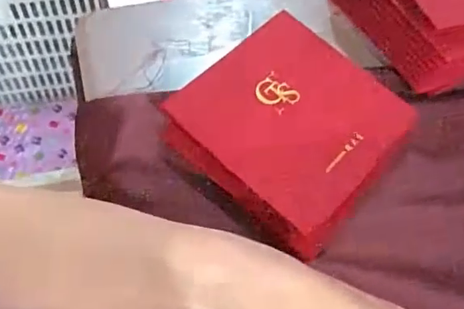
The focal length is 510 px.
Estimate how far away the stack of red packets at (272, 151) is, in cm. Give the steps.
Edge pixels: (170, 94), (337, 225)
Real size ≈ 15.8 cm
Size in the image = √((337 - 170)² + (225 - 94)²) = 212 px
Distance = focal length × real size / size in the image = 510 × 15.8 / 212 = 38.0 cm
